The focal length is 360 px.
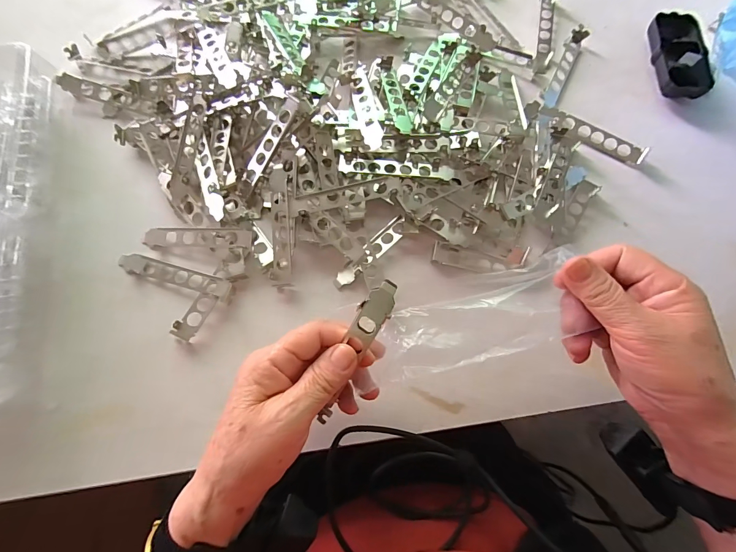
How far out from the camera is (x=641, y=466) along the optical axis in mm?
279

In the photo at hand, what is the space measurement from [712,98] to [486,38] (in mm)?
262

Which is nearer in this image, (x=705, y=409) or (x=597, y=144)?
(x=705, y=409)

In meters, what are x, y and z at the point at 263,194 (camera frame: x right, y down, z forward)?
(-0.105, -0.082, 0.360)

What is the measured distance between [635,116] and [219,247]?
19.20 inches

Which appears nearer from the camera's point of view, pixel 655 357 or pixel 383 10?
pixel 655 357

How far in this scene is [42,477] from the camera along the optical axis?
0.984 ft

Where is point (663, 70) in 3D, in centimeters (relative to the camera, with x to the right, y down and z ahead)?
(33.2, -23.0, 40.2)

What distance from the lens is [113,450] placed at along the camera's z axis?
30.7 cm

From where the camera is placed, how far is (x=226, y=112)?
370 millimetres

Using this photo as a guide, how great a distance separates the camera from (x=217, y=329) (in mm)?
335

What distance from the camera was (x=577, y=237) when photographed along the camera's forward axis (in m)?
0.368

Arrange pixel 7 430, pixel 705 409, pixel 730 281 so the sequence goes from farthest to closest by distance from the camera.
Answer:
pixel 730 281 → pixel 7 430 → pixel 705 409

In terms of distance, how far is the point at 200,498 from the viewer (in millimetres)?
218

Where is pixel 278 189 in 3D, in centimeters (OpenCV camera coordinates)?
(-8.8, -8.6, 35.4)

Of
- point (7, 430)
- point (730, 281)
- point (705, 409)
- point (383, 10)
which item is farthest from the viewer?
point (383, 10)

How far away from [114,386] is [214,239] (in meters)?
0.160

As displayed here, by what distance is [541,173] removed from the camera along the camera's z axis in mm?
374

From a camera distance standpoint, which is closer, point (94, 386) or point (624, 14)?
point (94, 386)

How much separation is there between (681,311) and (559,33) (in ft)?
1.255

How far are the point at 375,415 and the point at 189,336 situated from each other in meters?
0.183

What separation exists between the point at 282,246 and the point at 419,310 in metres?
0.153

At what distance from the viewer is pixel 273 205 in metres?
0.350
